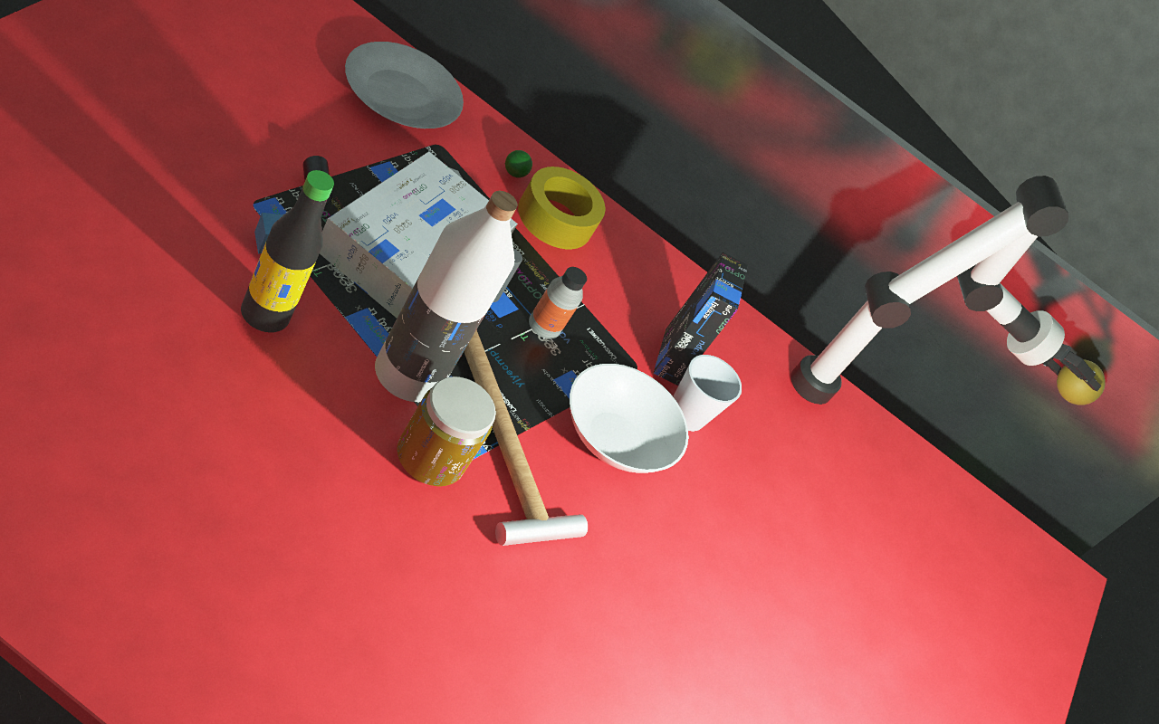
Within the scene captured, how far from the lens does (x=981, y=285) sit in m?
1.899

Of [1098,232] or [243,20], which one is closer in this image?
[243,20]

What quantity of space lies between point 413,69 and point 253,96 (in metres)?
0.271

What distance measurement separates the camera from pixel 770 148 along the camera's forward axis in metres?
2.117

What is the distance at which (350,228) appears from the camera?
68.35 inches

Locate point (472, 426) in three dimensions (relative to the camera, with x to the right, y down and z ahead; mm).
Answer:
(-120, 72, 1553)

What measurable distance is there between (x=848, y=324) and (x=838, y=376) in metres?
0.110

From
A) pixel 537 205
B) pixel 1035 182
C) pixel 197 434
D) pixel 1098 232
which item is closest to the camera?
pixel 197 434

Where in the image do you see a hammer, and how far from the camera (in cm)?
[519, 468], 166.1 cm

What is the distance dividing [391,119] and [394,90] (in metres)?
0.091

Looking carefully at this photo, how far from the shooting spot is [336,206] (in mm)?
1837

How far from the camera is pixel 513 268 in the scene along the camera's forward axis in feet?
5.913

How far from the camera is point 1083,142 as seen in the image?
4.035 metres

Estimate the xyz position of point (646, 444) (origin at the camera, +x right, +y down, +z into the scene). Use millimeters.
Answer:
(86, 107, 1801)

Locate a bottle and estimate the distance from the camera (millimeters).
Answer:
(448, 300), 1555 millimeters

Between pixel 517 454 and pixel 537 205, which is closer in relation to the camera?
pixel 517 454

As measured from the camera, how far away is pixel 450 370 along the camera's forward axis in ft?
5.477

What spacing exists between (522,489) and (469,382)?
0.151m

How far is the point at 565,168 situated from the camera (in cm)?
201.4
